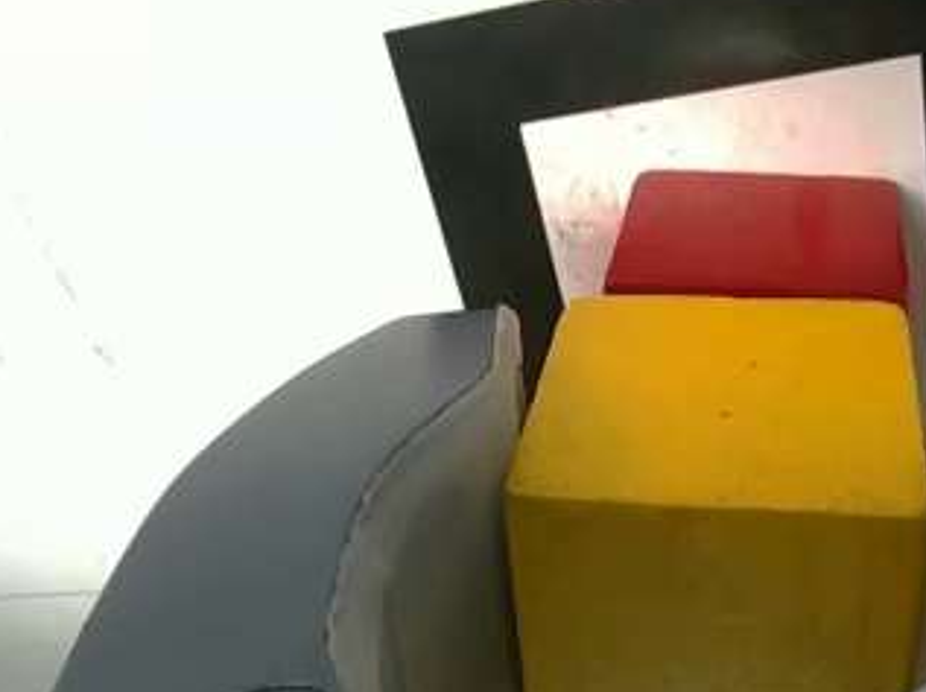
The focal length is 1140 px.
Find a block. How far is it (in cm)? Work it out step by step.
Position in the image: (702, 235)
Edges: (620, 230), (900, 244)
Span in the image = sqrt((900 - 620)**2 + (244 - 230)**2) = 280 px
Real span ~ 3.9 cm
Distance from the camera = focal length * real span / span in the image = 1140 * 3.9 / 280 = 15.9 cm
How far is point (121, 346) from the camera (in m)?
0.225
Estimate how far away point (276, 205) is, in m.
0.201
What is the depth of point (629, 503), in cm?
10.7
